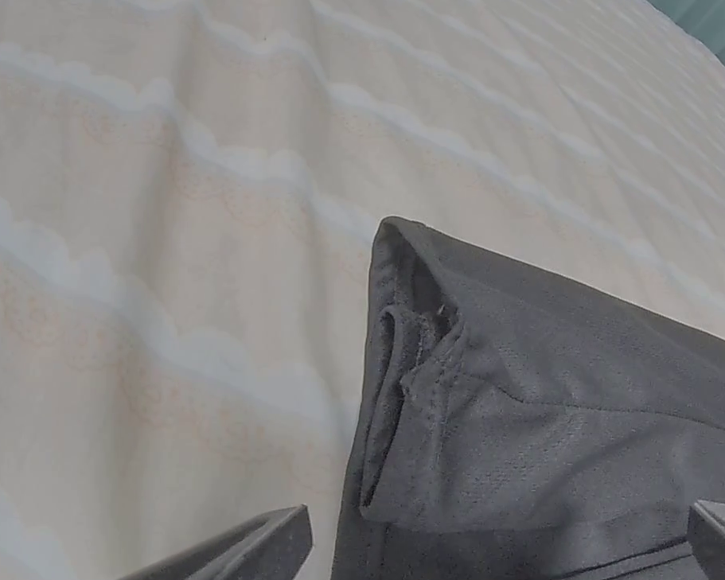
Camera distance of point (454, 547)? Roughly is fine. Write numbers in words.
eleven centimetres
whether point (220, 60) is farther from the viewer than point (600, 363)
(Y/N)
Y
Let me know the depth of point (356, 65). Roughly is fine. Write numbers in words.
twenty-two centimetres
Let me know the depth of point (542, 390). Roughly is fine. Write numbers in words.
thirteen centimetres
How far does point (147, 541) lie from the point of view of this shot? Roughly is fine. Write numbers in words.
ten centimetres
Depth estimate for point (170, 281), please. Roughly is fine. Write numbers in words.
fourteen centimetres
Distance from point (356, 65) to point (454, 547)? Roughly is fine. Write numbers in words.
twenty-three centimetres
